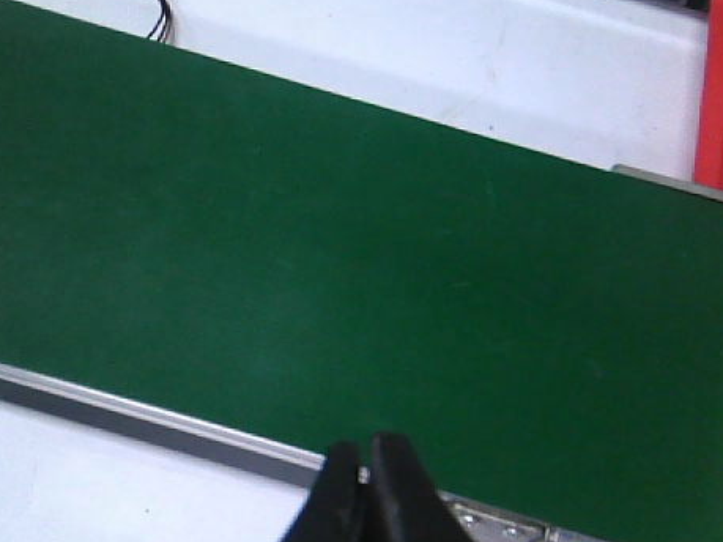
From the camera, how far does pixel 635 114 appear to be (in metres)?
0.421

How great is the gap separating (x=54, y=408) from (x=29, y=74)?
136 millimetres

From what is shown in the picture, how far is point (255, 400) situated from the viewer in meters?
0.270

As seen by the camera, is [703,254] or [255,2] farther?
[255,2]

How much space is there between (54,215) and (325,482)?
22.8 cm

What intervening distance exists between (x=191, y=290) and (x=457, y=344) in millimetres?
100

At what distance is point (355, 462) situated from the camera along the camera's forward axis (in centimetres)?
10.3

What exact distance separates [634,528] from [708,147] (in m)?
0.203

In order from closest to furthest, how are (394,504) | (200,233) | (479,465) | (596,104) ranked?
(394,504) < (479,465) < (200,233) < (596,104)

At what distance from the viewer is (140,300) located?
11.03 inches

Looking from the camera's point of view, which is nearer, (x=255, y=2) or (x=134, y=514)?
(x=134, y=514)

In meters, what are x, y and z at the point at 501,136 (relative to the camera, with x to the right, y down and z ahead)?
(0.073, -0.070, 0.408)

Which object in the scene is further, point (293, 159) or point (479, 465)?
point (293, 159)

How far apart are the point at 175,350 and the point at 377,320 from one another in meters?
0.073

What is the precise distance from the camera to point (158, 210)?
0.968 ft

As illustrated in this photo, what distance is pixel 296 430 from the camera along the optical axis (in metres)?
0.267

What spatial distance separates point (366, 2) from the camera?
17.18 inches

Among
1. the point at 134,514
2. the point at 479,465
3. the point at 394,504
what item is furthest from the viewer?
the point at 134,514

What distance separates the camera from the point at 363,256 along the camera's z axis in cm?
29.5

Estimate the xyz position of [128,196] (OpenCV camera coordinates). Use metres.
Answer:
(-0.089, -0.028, 0.296)

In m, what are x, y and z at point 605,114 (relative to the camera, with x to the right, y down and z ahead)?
(0.131, -0.084, 0.419)

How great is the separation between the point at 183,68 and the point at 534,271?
16.4 centimetres

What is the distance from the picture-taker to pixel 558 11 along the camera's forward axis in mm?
445
